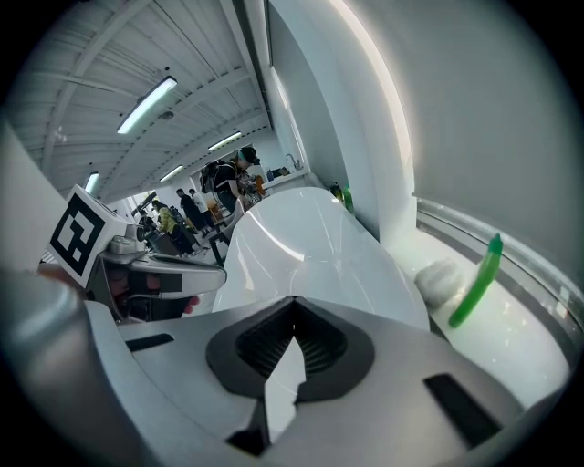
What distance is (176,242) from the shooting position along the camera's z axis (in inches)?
92.12

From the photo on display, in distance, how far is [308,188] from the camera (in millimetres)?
993

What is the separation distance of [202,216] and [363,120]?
14.116 feet

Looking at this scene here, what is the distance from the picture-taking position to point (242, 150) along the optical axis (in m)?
1.23

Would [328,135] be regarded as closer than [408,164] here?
No

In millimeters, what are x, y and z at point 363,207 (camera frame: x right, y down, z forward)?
(281, -98, 519)

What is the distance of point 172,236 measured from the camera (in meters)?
2.24

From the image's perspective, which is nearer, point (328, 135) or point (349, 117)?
point (349, 117)

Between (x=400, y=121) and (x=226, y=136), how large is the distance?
4390 mm

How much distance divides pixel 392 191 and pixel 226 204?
58.26 inches

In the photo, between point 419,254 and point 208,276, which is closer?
point 208,276

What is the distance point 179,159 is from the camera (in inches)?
125.15

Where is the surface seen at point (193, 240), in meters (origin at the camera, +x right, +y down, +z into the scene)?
(-2.338, 0.204, 2.823)

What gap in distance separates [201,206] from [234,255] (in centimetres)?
378.1

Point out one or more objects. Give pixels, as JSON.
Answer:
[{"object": "ribbed white ceiling", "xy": [100, 55]}]

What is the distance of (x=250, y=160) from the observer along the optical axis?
49.95 inches

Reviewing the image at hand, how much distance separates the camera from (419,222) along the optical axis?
47.6 centimetres

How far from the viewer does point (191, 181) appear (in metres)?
3.75
